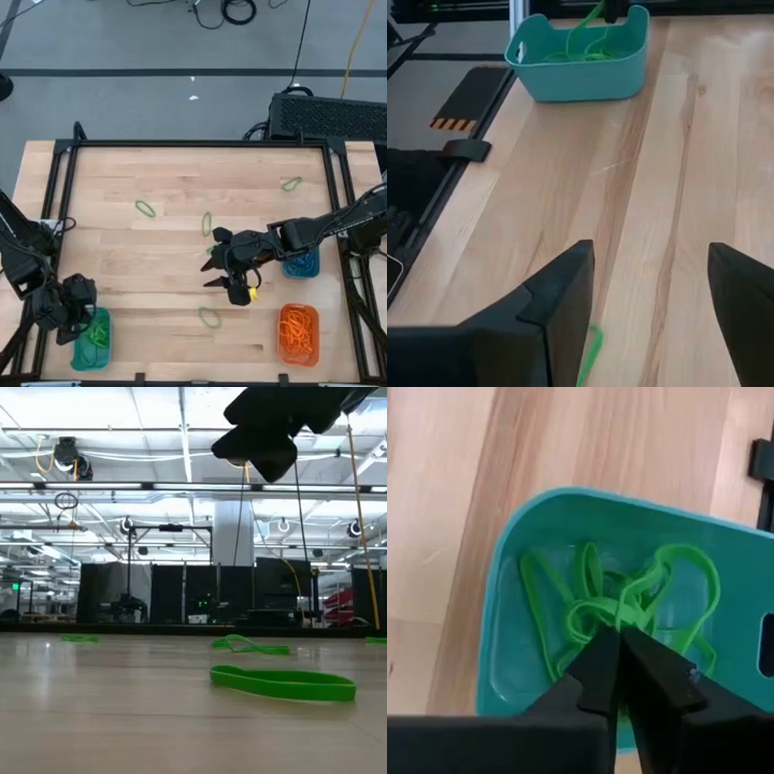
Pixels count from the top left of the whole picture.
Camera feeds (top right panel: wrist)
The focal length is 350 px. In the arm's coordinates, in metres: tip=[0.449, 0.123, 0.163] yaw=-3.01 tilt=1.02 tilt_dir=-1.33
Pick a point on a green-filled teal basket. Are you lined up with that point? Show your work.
Green-filled teal basket: pixel (578, 65)
Going straight down, the gripper lands at: (680, 363)
Error right in the picture: about -0.071 m
Error up in the picture: about 0.264 m
Picture right, in the arm's axes = (cos(yaw), sin(yaw)) = (cos(-3.01), sin(-3.01)) = (-0.991, -0.131)
Picture up, in the arm's axes = (-sin(yaw), cos(yaw)) = (0.131, -0.991)
Move = error right * picture right + error up * picture up = -0.071 * (-0.991, -0.131) + 0.264 * (0.131, -0.991) = (0.105, -0.252) m
New position = tip + move = (0.449, 0.123) + (0.105, -0.252) = (0.554, -0.129) m
Length of the move = sqrt(0.105^2 + (-0.252)^2) = 0.273 m
Lined up (within 0.02 m)? 0.273 >= 0.02, so no
